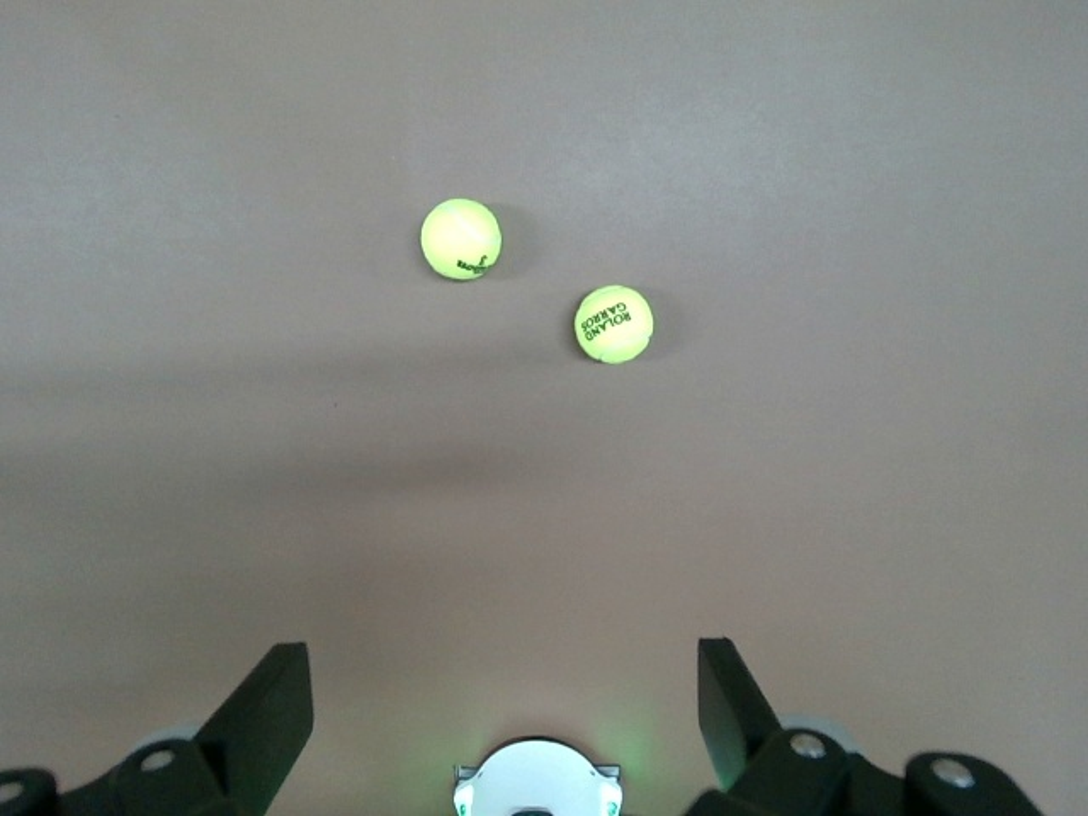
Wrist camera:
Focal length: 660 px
Work out how far the tennis ball @ (459, 237) is from the camera's viewpoint. Roughly is fine. Write numbers in words. Answer: fifty-four centimetres
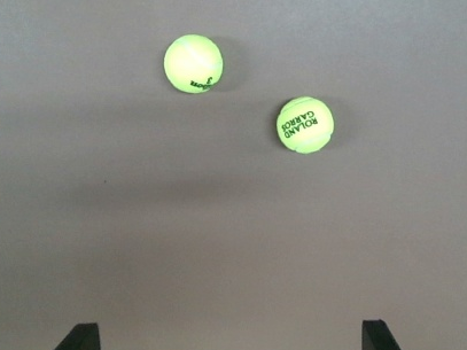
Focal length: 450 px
Work out how far the tennis ball @ (193, 59) is from the camera's viewpoint. Roughly is fine. Write numbers in words. Answer: fifty centimetres
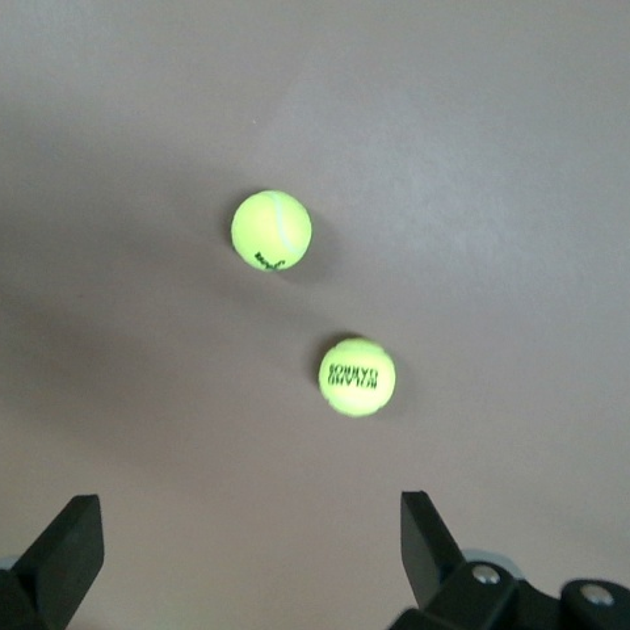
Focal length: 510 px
Work out how far the tennis ball @ (272, 223) is from the camera's viewpoint. Roughly is fine. Write numbers in words. Answer: forty-one centimetres
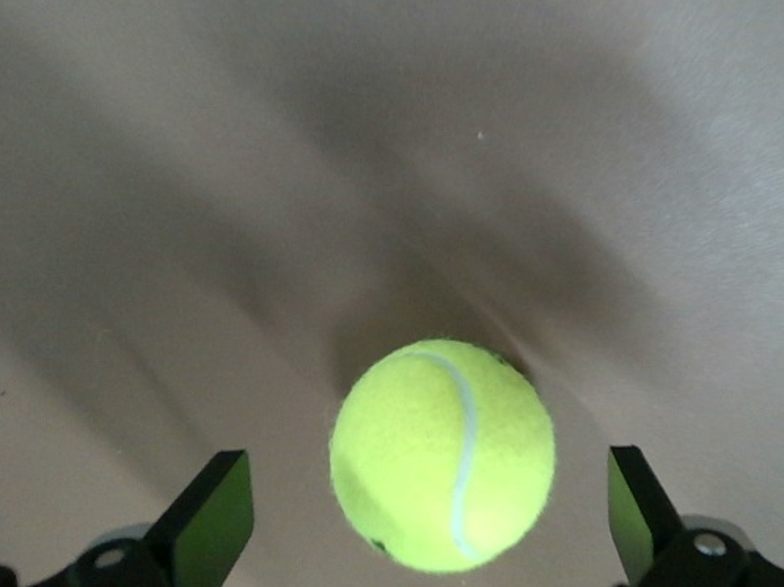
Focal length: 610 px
Work out how far the tennis ball is from the camera's viewpoint. Roughly is fine. Write numbers in words. Answer: sixteen centimetres
